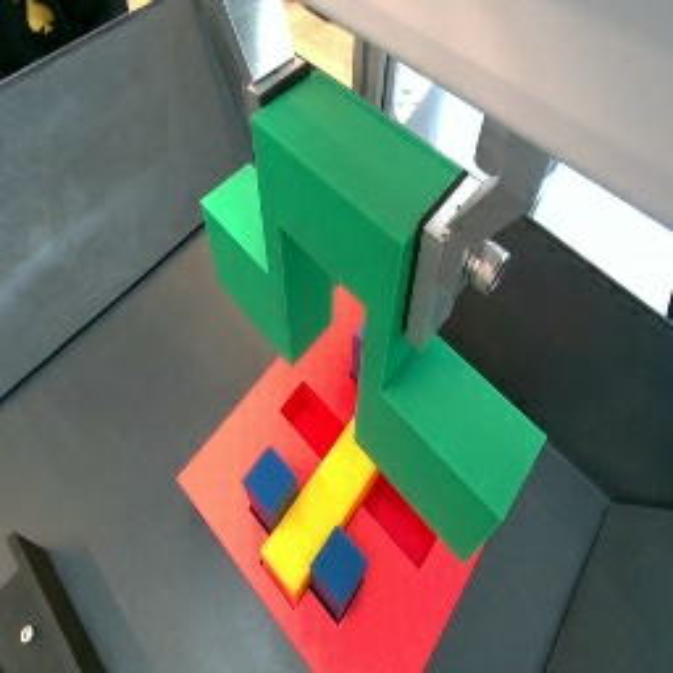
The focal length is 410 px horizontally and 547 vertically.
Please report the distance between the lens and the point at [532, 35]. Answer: 63 mm
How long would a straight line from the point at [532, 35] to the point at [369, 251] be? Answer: 60 mm
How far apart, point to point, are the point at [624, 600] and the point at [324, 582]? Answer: 264 mm
